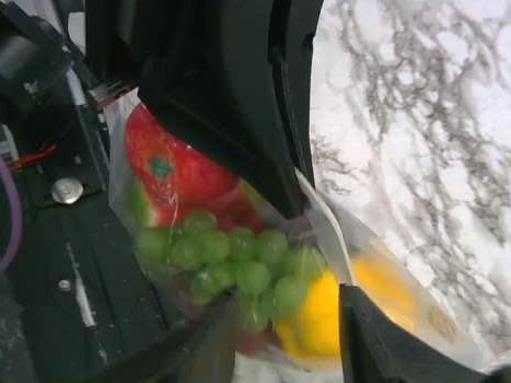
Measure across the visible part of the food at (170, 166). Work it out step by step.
Real size ≈ 5.2 cm
Endpoints: (125, 132), (211, 198)
Size in the image = √((211 - 125)² + (198 - 132)²) = 108 px
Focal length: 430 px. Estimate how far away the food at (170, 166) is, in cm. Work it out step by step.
Depth = focal length · real size / size in the image = 430 · 5.2 / 108 = 20.7 cm
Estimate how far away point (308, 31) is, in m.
0.15
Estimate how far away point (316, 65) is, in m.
0.56
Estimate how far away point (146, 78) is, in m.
0.16
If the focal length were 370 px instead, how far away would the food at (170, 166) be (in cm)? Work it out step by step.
Depth = focal length · real size / size in the image = 370 · 5.2 / 108 = 17.8 cm
